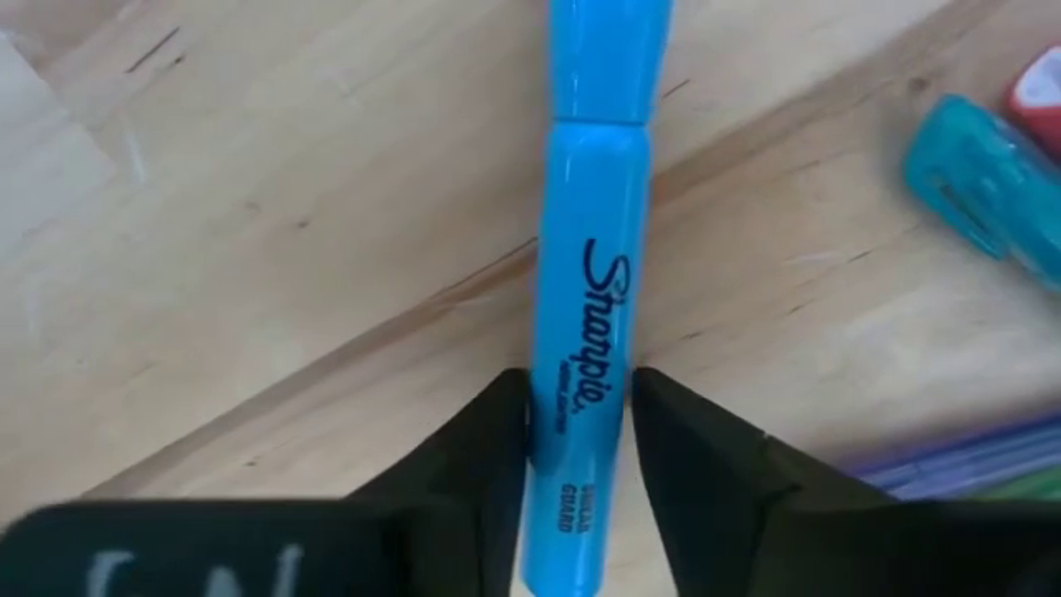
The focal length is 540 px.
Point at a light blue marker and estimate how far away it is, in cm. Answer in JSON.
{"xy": [589, 315], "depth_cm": 8.5}
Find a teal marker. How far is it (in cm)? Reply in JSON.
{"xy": [982, 171], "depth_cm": 8.7}
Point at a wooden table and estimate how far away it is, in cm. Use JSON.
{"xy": [251, 249], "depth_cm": 9.5}
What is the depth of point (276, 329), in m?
0.101
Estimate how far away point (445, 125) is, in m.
0.089
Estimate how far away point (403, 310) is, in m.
0.100
